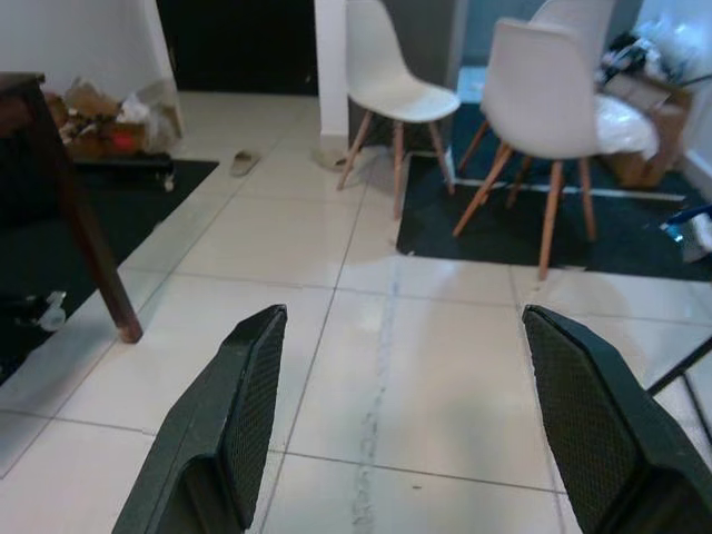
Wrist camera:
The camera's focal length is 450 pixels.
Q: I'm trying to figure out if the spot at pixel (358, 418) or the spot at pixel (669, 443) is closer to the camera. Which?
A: The spot at pixel (669, 443).
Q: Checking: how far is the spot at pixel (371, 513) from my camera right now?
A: Approx. 82.6 centimeters.
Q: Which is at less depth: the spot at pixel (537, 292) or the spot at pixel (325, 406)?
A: The spot at pixel (325, 406).
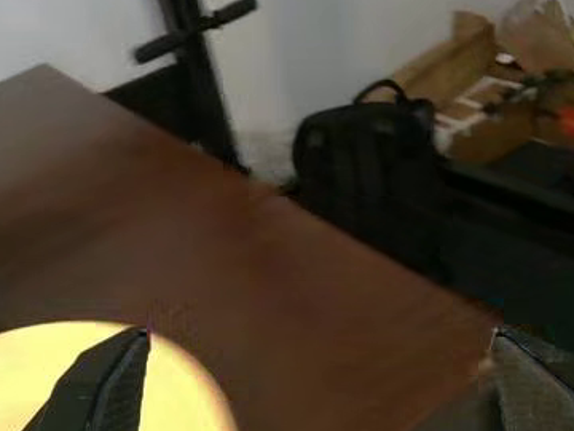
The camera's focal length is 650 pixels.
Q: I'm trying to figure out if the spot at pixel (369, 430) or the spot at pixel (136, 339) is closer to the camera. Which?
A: The spot at pixel (136, 339).
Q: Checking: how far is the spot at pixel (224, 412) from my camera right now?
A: Approx. 23.9 centimeters.
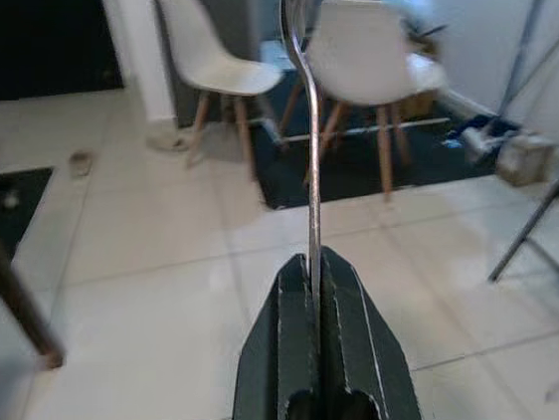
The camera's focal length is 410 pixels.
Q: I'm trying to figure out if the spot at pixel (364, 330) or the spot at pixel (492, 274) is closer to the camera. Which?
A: The spot at pixel (364, 330).
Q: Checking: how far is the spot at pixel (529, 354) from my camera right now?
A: Approx. 97.4 centimeters.
